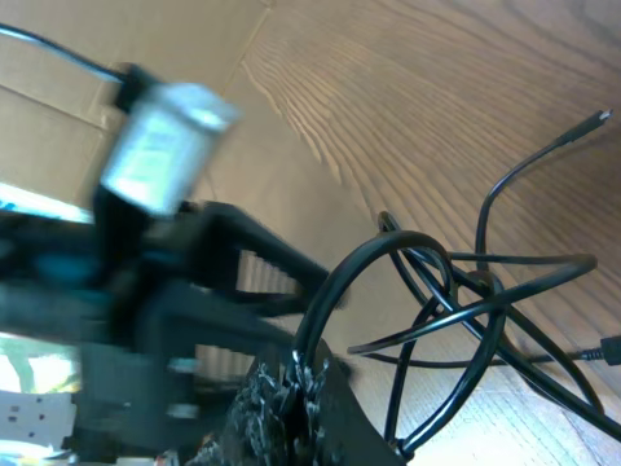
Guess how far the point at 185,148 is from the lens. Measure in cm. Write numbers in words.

Fourteen centimetres

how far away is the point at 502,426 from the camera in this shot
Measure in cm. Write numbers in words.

Twenty-eight centimetres

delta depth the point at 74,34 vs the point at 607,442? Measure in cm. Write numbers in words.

Forty-eight centimetres

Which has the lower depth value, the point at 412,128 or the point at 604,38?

The point at 604,38

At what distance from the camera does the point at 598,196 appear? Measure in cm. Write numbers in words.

Twenty-eight centimetres

